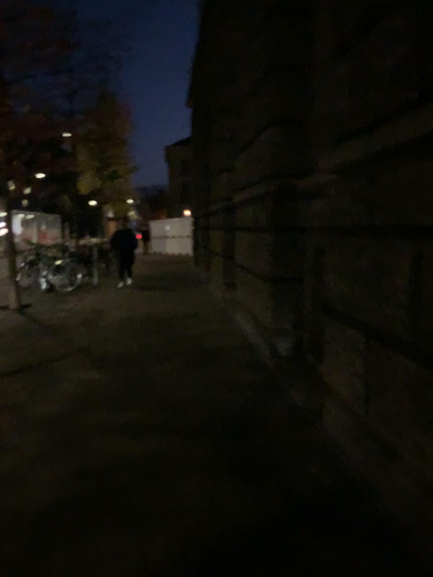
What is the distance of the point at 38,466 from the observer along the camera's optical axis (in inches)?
108

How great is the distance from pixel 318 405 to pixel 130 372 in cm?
193

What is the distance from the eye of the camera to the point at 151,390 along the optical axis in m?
4.02

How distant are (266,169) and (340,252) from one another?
2.24 metres

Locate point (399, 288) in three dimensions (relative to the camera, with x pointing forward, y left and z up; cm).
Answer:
(212, -81, -3)

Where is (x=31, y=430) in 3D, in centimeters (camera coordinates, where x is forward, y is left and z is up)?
(327, 124, -100)

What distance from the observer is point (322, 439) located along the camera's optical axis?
2.99m

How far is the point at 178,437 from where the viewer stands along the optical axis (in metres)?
3.10

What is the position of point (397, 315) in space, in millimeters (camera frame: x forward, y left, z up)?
(2154, -807, -149)

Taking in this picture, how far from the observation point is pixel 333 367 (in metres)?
3.00

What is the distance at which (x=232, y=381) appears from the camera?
422 centimetres

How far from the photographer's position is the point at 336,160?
2.76m

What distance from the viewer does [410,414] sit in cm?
203

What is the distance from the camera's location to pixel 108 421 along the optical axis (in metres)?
3.38
